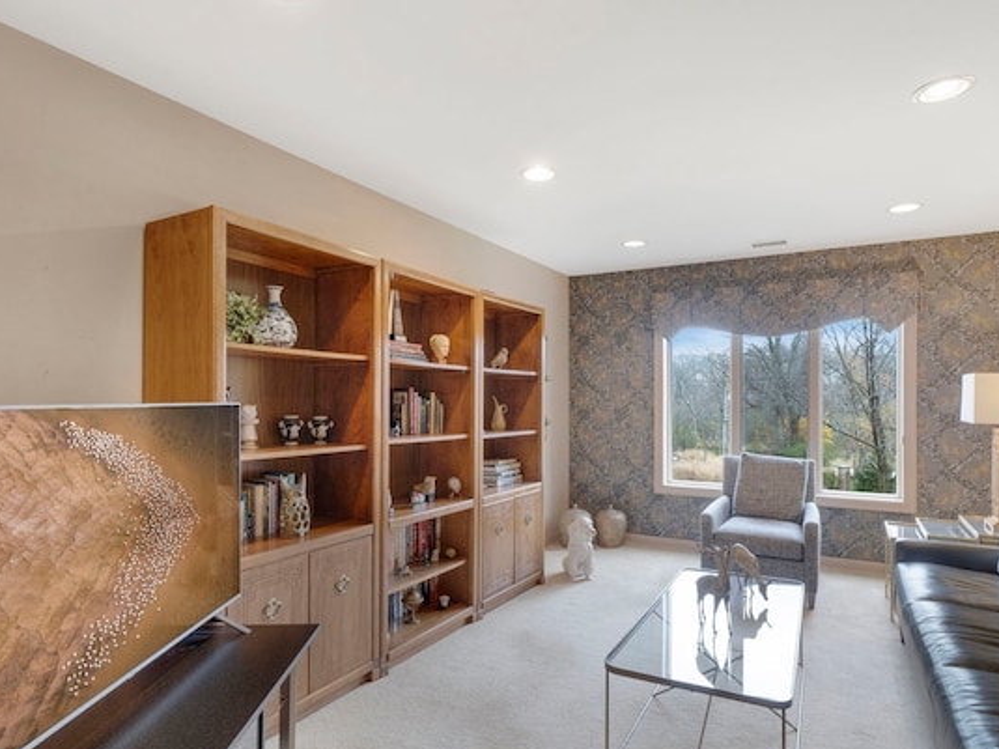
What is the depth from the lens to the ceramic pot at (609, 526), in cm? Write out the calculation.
Edge pixels: (611, 505), (611, 548)
True span parallel to the image plane ≈ 37.1 cm
Span in pixels = 548 - 505 = 43 px
Focal length ≈ 580 px
Distance from the camera = focal length * true span / span in pixels = 580 * 37.1 / 43 = 500.4 cm
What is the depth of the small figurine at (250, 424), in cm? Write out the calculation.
Edge pixels: (250, 404), (250, 449)
True span parallel to the image plane ≈ 18.9 cm
Span in pixels = 449 - 404 = 45 px
Distance from the camera = focal length * true span / span in pixels = 580 * 18.9 / 45 = 243.6 cm
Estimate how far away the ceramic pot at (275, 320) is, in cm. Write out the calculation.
Edge pixels: (275, 284), (275, 347)
True span parallel to the image plane ≈ 25.8 cm
Span in pixels = 347 - 284 = 63 px
Distance from the camera = focal length * true span / span in pixels = 580 * 25.8 / 63 = 237.5 cm
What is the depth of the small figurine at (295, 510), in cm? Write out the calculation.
Edge pixels: (295, 475), (295, 537)
True span parallel to the image plane ≈ 26.5 cm
Span in pixels = 537 - 475 = 62 px
Distance from the camera = focal length * true span / span in pixels = 580 * 26.5 / 62 = 247.9 cm
